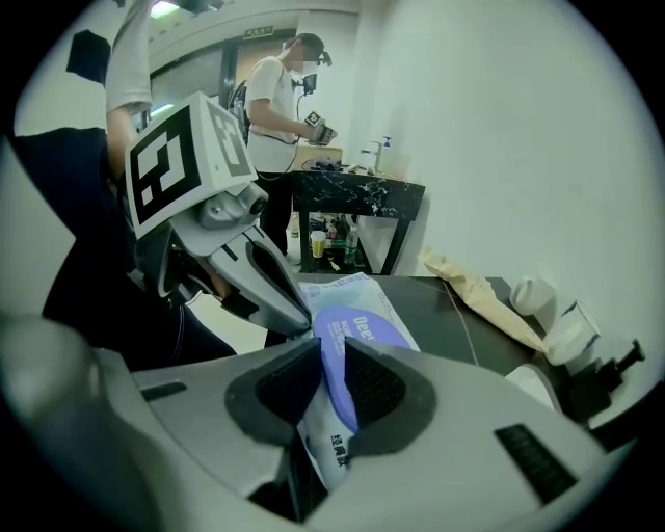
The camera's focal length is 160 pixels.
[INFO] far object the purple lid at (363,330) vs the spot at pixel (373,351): the purple lid at (363,330)
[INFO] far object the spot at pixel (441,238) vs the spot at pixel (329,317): the spot at pixel (441,238)
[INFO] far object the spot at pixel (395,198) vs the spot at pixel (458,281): the spot at pixel (395,198)
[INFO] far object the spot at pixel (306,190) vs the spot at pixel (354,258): the spot at pixel (354,258)
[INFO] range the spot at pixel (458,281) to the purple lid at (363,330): 17.2 cm
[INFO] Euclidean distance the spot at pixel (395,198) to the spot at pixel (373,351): 59.3 cm
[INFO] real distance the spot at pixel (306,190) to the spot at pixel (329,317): 49.8 cm
